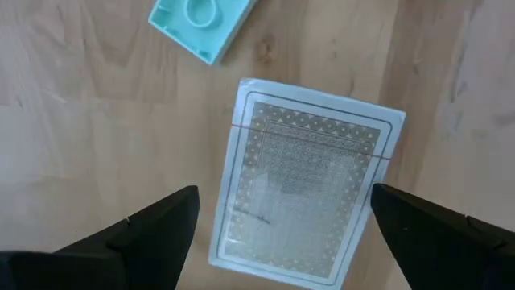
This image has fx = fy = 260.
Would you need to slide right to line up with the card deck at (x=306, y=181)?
Yep
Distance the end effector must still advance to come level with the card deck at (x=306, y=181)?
About 8 millimetres along the axis.
